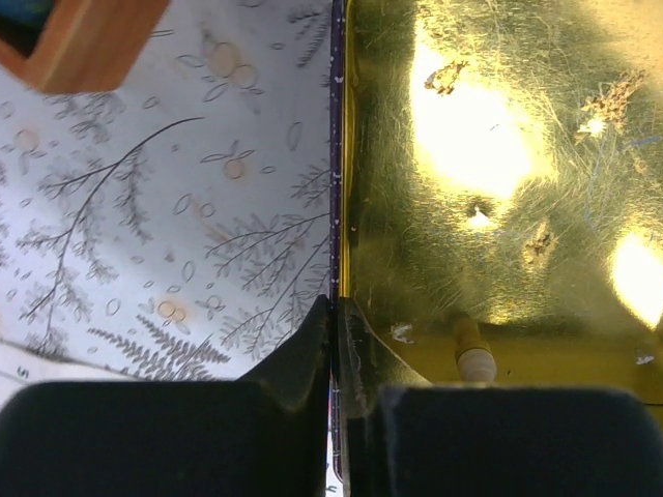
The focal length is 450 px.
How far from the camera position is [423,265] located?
18.8 cm

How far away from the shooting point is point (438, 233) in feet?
0.600

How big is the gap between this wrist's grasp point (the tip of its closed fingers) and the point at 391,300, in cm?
5.1

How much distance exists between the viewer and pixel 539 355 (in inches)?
7.71

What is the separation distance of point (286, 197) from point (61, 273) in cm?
11.6

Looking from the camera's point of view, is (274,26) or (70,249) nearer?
(274,26)

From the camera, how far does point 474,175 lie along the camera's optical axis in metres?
0.174

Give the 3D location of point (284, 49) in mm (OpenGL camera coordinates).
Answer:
(-18, 75, -170)

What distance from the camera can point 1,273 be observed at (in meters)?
0.215

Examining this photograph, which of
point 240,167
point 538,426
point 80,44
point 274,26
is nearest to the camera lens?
point 538,426

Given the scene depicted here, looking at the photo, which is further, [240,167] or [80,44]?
[240,167]

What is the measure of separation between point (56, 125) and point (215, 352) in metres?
0.123

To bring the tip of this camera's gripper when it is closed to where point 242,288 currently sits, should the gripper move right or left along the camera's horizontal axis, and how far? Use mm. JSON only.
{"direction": "left", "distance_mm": 43}

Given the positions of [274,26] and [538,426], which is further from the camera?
[274,26]

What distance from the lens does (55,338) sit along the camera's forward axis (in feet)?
0.742

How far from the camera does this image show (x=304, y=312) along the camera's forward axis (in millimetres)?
210

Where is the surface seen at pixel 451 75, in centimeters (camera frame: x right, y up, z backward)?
(4.3, 6.3, -16.1)

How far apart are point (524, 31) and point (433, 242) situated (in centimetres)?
8.3

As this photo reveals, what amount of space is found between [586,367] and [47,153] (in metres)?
0.251

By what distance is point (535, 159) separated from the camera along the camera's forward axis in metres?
0.170

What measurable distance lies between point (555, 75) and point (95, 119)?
0.589 ft

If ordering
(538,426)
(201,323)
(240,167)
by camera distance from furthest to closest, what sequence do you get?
(201,323) > (240,167) > (538,426)

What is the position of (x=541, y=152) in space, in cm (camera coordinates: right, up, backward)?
(8.0, 3.6, -16.9)

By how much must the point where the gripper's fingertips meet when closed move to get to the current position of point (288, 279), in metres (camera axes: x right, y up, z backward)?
(-0.021, 0.006, -0.054)

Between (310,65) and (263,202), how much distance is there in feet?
0.190

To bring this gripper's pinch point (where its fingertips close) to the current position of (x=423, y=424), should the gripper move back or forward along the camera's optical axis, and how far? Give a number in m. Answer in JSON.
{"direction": "back", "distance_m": 0.118}

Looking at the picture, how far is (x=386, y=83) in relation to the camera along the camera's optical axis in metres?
0.163
